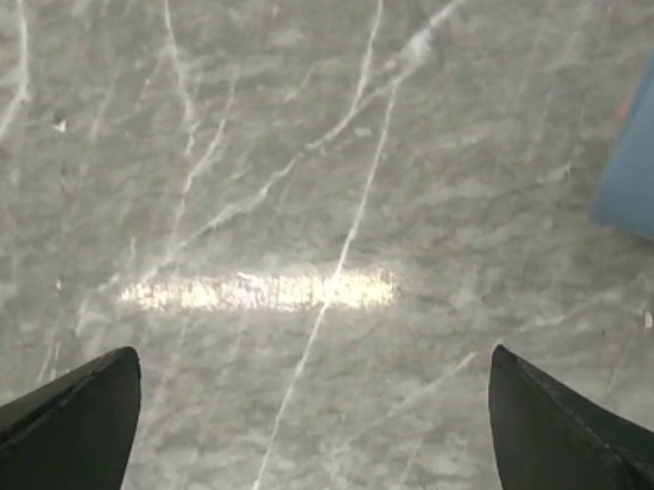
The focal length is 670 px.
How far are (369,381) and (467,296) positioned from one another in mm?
68

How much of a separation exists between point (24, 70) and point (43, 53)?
1.8 cm

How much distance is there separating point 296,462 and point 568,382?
148 millimetres

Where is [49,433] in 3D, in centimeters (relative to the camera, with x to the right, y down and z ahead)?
(-4.3, 3.0, 10.3)

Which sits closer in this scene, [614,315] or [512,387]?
[512,387]

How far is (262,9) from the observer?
402mm

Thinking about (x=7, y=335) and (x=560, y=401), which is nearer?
(x=560, y=401)

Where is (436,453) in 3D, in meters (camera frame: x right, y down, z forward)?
(0.056, 0.107, 0.333)

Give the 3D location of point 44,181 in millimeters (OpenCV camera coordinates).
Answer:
(-182, -41, 432)

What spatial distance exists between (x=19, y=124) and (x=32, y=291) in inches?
4.45

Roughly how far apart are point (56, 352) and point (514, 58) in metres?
0.32

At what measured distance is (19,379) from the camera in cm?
41.6

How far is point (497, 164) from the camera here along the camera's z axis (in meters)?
0.35

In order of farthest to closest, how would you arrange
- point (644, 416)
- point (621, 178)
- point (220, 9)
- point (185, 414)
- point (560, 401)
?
1. point (220, 9)
2. point (185, 414)
3. point (644, 416)
4. point (621, 178)
5. point (560, 401)

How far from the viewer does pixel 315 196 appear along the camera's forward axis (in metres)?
0.37

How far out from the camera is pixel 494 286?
337mm

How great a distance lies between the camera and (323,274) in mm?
365

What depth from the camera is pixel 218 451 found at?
1.208 ft

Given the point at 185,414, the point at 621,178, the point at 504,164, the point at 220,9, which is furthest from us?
the point at 220,9

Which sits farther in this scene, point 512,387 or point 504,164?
point 504,164

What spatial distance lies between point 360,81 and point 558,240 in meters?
0.14

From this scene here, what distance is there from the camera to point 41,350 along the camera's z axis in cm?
41.4

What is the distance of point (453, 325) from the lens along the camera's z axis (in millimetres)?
340
